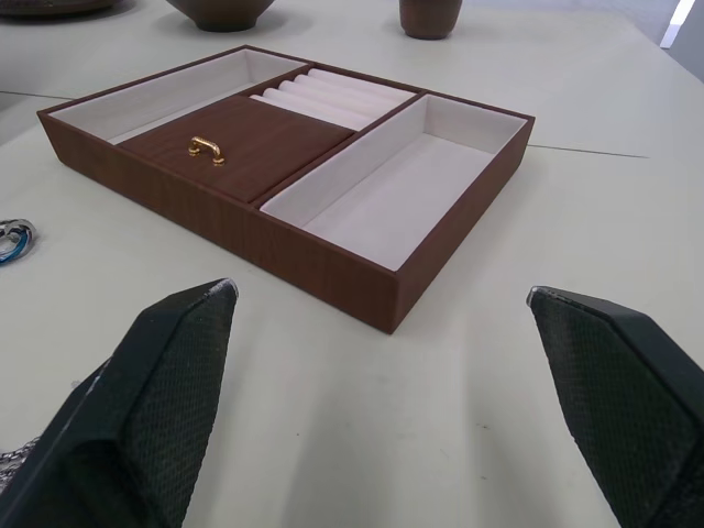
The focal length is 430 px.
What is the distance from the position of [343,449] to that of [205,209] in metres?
0.109

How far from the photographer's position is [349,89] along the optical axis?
0.859 ft

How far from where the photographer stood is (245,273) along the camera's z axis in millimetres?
173

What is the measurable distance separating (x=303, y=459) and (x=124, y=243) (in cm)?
12.5

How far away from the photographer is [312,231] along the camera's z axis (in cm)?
19.2

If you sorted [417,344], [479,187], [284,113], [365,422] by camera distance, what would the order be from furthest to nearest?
[284,113], [479,187], [417,344], [365,422]

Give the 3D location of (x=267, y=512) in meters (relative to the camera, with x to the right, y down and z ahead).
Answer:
(-0.020, 0.061, 0.106)

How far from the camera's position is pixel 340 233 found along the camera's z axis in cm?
19.4

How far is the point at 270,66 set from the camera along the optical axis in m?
0.308

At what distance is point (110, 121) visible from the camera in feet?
0.792

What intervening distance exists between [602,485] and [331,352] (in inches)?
3.38

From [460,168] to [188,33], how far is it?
1.187 feet

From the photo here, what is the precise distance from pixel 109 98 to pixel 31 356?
0.158 m

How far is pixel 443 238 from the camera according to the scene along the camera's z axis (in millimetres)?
161

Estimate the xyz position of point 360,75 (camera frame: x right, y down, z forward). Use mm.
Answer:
(7, -123, 278)

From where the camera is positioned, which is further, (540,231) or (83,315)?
(540,231)

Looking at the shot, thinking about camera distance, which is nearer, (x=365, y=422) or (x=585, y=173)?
(x=365, y=422)

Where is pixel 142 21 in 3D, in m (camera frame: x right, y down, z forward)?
(-0.231, -0.273, 0.474)

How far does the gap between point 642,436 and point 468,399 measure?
6.9cm

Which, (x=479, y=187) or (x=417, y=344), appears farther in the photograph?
(x=479, y=187)

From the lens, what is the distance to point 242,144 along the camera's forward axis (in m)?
0.199

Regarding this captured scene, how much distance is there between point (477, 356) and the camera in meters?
0.144

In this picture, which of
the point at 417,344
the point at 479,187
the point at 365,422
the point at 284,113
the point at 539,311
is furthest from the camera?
the point at 284,113
